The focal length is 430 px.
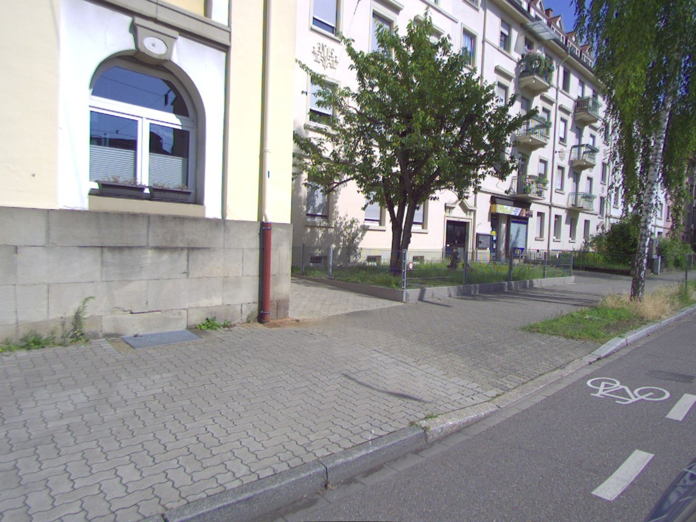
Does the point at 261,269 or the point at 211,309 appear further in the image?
the point at 261,269

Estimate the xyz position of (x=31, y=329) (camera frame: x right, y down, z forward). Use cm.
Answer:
(-355, 74, 488)

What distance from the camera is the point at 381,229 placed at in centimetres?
1752

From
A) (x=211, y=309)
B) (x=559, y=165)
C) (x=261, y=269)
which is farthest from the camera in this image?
(x=559, y=165)

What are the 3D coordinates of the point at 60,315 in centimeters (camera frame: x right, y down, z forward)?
(-335, 61, 506)

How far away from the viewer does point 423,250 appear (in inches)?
765

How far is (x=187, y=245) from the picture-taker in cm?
601

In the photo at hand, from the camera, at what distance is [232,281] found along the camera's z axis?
6.51 metres

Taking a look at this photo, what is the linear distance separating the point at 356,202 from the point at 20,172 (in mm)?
12438

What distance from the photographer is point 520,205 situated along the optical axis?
24.8 meters

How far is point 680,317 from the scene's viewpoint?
9805 millimetres

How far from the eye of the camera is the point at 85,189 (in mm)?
5577

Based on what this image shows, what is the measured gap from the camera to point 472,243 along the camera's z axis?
73.2 ft

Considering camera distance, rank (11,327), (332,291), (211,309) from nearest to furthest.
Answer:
(11,327)
(211,309)
(332,291)

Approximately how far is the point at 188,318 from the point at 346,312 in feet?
9.80

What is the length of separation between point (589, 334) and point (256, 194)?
5918mm

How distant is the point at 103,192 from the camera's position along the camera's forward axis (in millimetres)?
5459

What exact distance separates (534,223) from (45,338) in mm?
26774

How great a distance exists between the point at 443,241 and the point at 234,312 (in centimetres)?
1542

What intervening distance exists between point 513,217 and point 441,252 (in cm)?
677

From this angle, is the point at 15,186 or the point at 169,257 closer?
the point at 15,186

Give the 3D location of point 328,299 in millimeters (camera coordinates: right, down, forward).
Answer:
(-412, 779, 9233)
